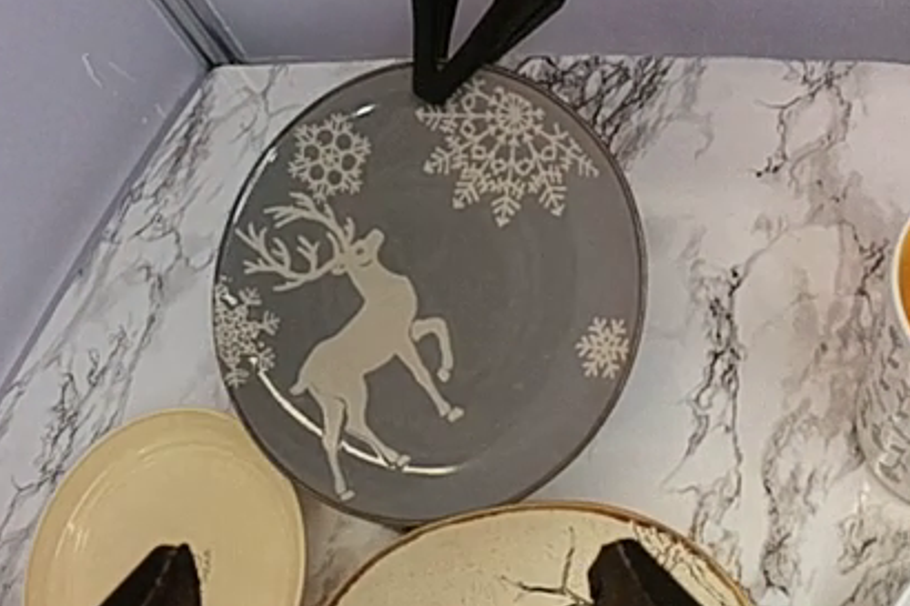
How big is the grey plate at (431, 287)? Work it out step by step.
Real size ~ 18.3 cm
Edge pixels: (418, 519), (438, 109)
Size in the image = sqrt((438 - 418)**2 + (519 - 109)**2) = 410 px
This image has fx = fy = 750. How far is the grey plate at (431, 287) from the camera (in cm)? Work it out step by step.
Depth = focal length * real size / size in the image = 750 * 18.3 / 410 = 33.5 cm
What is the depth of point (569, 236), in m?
0.302
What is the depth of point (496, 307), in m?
0.317
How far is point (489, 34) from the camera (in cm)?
31.7
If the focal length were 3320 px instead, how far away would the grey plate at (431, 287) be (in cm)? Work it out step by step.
Depth = focal length * real size / size in the image = 3320 * 18.3 / 410 = 148.2 cm
